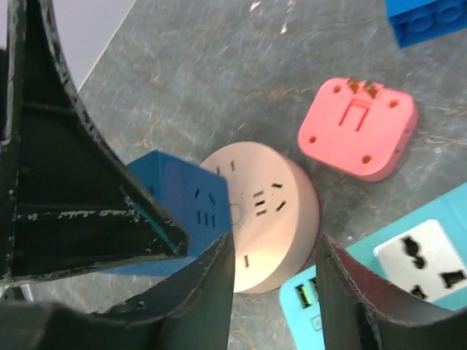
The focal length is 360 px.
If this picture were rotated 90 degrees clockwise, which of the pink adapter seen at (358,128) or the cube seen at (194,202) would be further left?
the cube
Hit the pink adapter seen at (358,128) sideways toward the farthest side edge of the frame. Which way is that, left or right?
left
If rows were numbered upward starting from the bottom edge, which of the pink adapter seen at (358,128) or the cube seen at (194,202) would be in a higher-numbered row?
the pink adapter
